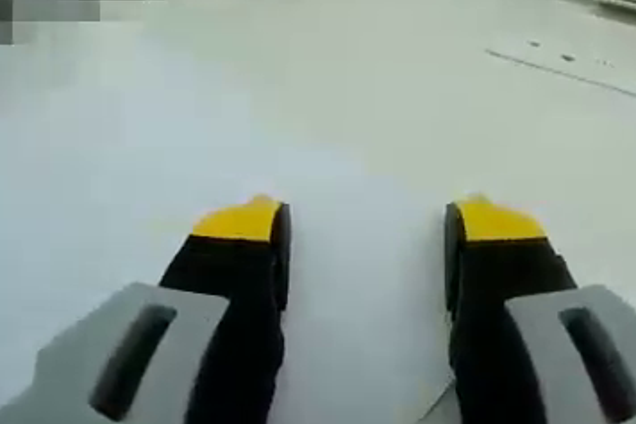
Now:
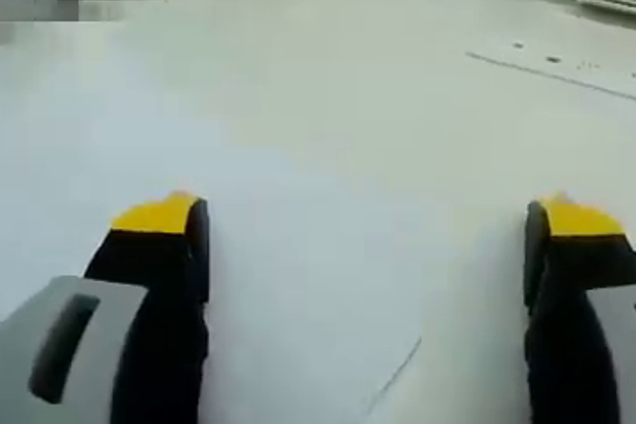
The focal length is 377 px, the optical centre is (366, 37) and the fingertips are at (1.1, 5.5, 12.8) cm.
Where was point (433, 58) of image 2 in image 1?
[454, 54]
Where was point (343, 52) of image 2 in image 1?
[368, 48]
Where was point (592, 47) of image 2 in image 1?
[607, 47]
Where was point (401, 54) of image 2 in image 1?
[423, 50]
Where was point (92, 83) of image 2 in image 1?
[117, 80]
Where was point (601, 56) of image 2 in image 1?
[615, 56]
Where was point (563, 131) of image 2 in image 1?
[578, 128]
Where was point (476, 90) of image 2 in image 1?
[495, 86]
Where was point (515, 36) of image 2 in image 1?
[532, 35]
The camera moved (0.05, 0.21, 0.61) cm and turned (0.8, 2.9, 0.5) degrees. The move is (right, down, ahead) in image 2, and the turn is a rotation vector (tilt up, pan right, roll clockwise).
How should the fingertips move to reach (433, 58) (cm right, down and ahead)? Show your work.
In image 1: (454, 54)
Lens distortion: small
Without the rotation = (454, 54) rotated by (-0.8, -2.9, -0.5) degrees = (434, 58)
Disparity in x = 434 - 433 = 1 px, too small to triangulate
Estimated depth ≈ 26.6 cm
Right of the camera = (x - centre x) · depth / focal length = (433 - 366) · 26.6 / 377 = 4.7 cm
Down from the camera = (y - centre y) · depth / focal length = (58 - 37) · 26.6 / 377 = 1.5 cm
Offset = (right, down, depth) - fingertips = (4.7, 1.5, 26.6) - (1.1, 5.5, 12.8) = (3.6, -4.0, 13.8) cm
Between the fingers? no
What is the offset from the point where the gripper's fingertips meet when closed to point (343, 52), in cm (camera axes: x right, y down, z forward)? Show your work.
In image 1: (368, 48)
Lens distortion: small
Without the rotation = (368, 48) rotated by (-0.8, -2.9, -0.5) degrees = (349, 53)
Disparity in x = 349 - 343 = 6 px, too small to triangulate
Estimated depth ≈ 27.9 cm
Right of the camera = (x - centre x) · depth / focal length = (343 - 366) · 27.9 / 377 = -1.7 cm
Down from the camera = (y - centre y) · depth / focal length = (52 - 37) · 27.9 / 377 = 1.1 cm
Offset = (right, down, depth) - fingertips = (-1.7, 1.1, 27.9) - (1.1, 5.5, 12.8) = (-2.8, -4.4, 15.1) cm
Between the fingers? no
